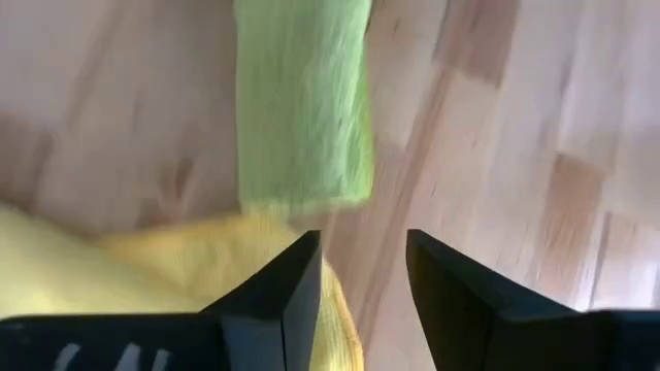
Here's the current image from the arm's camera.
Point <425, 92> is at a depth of 169 millimeters.
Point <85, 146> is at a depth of 127 millimeters.
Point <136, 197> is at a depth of 131 millimeters.
